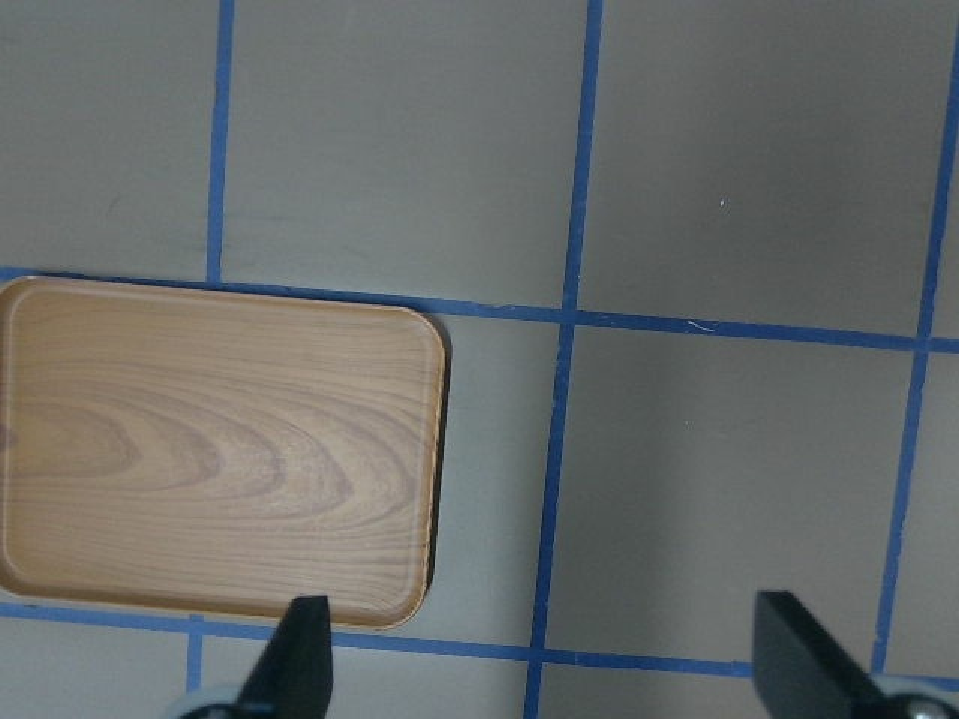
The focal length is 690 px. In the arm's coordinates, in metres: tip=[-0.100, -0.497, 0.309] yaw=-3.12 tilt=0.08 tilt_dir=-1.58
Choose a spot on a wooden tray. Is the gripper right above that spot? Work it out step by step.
Wooden tray: pixel (215, 450)
Where the gripper would land: (504, 429)
Gap right in the image ≈ -0.201 m
Gap up in the image ≈ -0.012 m
Image right, in the arm's axes = (cos(yaw), sin(yaw)) = (cos(-3.12), sin(-3.12)) = (-1.000, -0.022)
Image up, in the arm's axes = (-sin(yaw), cos(yaw)) = (0.022, -1.000)
Move = gap right · image right + gap up · image up = -0.201 · (-1.000, -0.022) + (-0.012) · (0.022, -1.000) = (0.201, 0.016) m
Target = tip + move = (-0.100, -0.497) + (0.201, 0.016) = (0.101, -0.481) m
Length of the move = √(0.201² + 0.016²) = 0.202 m
Lined up (within 0.02 m)? 0.202 ≥ 0.02, so no
